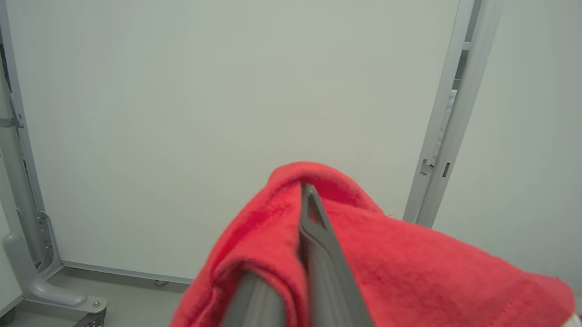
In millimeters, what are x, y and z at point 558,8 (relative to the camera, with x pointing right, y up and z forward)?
(526, 307, 476)

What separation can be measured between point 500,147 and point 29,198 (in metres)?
1.176

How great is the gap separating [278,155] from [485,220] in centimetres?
53.7

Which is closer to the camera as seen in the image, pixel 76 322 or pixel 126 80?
pixel 126 80

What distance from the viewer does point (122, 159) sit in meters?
0.619

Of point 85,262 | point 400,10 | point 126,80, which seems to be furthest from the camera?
point 85,262

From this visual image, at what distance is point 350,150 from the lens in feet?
1.945

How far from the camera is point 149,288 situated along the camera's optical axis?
76.3 cm

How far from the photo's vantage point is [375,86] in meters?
0.550

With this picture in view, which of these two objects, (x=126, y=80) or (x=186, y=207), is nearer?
(x=126, y=80)

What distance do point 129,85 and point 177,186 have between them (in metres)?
0.256

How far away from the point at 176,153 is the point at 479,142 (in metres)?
0.702

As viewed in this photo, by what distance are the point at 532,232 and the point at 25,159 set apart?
4.257 feet

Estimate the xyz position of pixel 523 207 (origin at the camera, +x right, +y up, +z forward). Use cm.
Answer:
(56.9, -10.8, 60.6)

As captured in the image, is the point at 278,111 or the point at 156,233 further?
the point at 156,233

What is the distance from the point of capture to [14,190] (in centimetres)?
58.3

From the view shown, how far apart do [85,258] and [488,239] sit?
111.1 centimetres

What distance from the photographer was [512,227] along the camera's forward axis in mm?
623

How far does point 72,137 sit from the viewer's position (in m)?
0.607

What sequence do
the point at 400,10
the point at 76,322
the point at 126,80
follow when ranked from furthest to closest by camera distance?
the point at 76,322, the point at 126,80, the point at 400,10

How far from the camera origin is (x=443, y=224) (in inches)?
24.90

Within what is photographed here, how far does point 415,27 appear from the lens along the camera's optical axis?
51.1cm

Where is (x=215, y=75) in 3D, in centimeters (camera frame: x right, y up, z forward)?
(-16.4, 19.1, 55.3)
